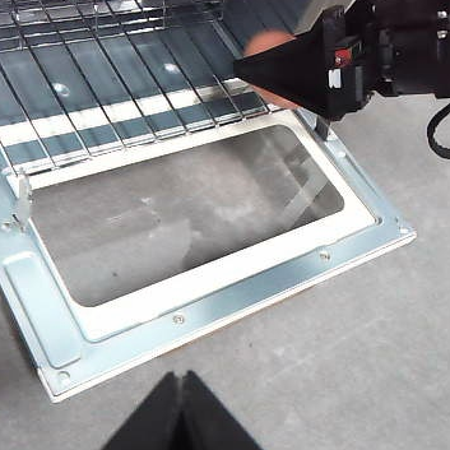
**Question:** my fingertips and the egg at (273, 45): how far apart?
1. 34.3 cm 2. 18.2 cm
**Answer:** 1

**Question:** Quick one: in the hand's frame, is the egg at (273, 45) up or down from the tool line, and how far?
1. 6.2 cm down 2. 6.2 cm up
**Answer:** 2

